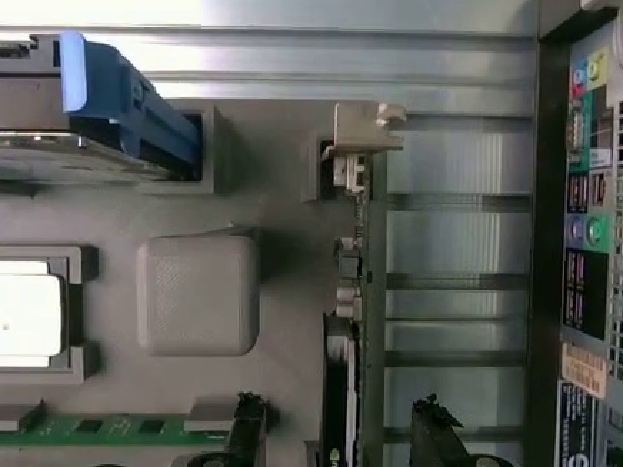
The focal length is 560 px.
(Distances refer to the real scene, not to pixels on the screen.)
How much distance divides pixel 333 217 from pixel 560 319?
12.0 centimetres

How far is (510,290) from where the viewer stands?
0.285 metres

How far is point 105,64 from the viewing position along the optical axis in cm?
12.0

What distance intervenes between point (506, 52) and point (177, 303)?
0.728 feet

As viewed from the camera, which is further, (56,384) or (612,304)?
(56,384)

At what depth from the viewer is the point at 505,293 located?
28.5 cm

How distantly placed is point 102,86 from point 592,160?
0.207m

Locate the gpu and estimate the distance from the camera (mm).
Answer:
[339,453], 204 mm

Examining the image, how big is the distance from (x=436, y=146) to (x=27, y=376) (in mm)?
226

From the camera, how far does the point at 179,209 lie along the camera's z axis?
27.4 centimetres

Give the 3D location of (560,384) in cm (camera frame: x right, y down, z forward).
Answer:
(12.1, 7.4, 27.0)

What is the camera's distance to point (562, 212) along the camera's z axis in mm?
266

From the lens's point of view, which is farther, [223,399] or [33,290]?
[223,399]

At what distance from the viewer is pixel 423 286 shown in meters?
0.285

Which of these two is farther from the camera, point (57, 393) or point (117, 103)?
point (57, 393)

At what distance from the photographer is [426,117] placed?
0.281 meters

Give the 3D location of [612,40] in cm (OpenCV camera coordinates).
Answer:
(12.3, -7.9, 23.0)

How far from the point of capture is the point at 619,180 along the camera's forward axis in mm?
224
